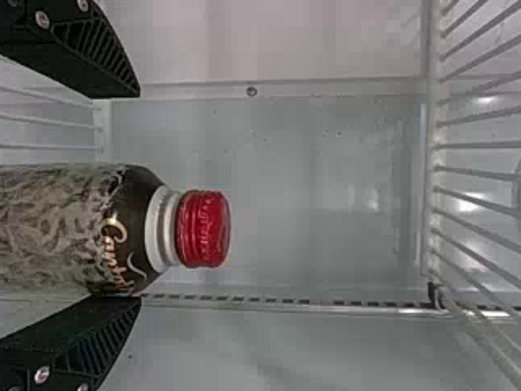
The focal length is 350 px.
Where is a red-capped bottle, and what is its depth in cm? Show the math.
Location: (87, 225)
Opposite edges: (100, 165), (100, 292)
Size in the image = 292 − 165 = 127 px
Actual size ≈ 5.8 cm
Distance = focal length × actual size / size in the image = 350 × 5.8 / 127 = 16.0 cm
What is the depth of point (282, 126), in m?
0.308
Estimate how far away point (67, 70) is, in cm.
14.7
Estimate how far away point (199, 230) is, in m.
0.157
